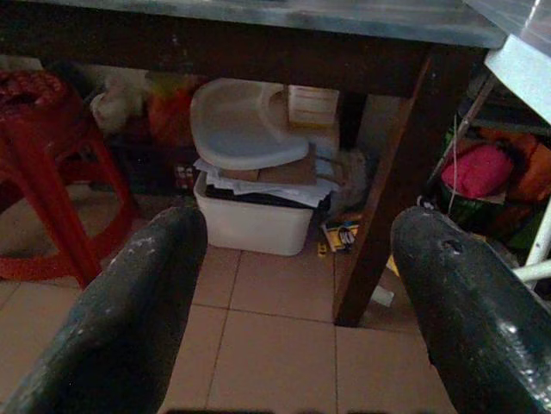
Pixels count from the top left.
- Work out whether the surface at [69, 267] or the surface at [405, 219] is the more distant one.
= surface at [69, 267]
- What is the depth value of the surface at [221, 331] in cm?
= 85.6
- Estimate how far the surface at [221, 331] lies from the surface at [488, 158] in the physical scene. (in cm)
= 78.8
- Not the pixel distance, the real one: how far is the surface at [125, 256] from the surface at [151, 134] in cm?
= 103.7
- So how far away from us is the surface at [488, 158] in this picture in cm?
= 88.1
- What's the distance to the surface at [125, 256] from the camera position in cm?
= 6.9
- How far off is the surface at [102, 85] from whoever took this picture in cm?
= 101.2
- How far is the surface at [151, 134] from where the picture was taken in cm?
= 102.2
